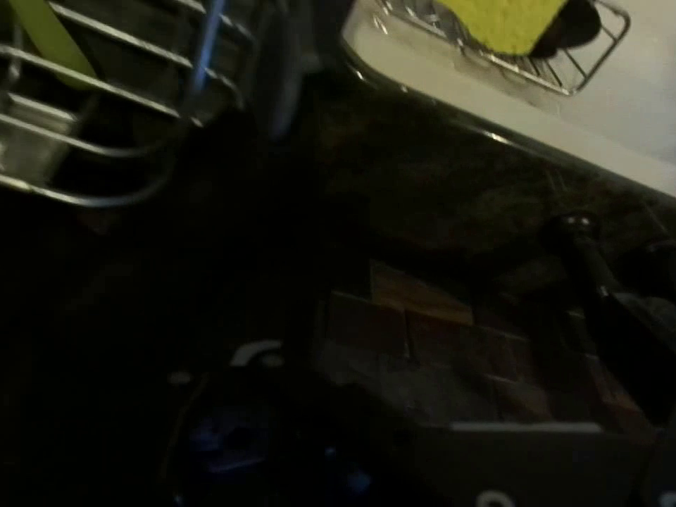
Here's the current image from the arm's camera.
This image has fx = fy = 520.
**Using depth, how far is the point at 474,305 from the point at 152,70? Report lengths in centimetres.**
31.1

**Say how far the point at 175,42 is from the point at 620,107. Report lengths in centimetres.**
47.0

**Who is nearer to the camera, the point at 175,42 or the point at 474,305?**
point at 175,42

